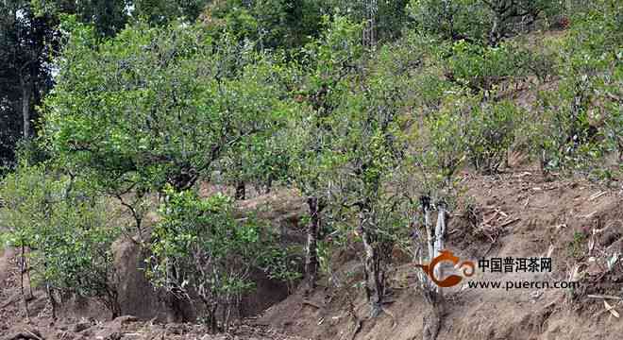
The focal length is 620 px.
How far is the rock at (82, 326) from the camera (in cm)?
1236.7
